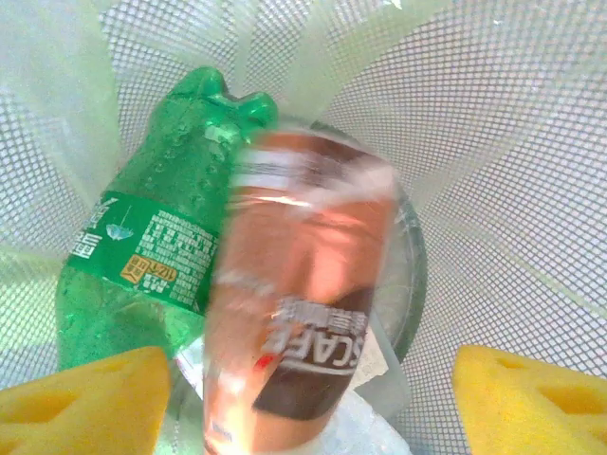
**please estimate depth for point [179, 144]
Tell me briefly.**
Somewhere near 15.0 centimeters.

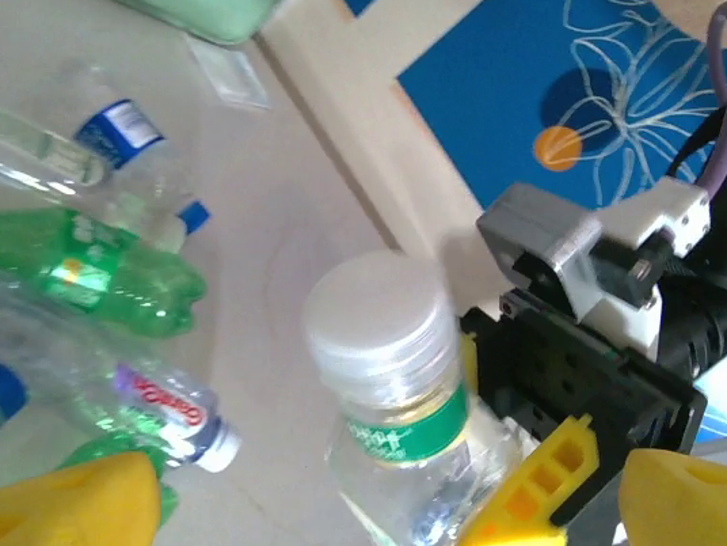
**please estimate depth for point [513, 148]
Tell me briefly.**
Somewhere near 75.1 centimeters.

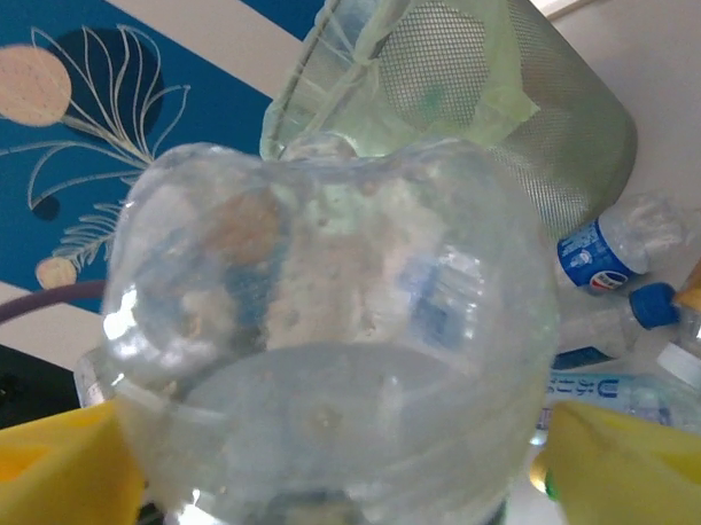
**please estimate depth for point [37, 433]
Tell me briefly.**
Somewhere near 7.3 centimeters.

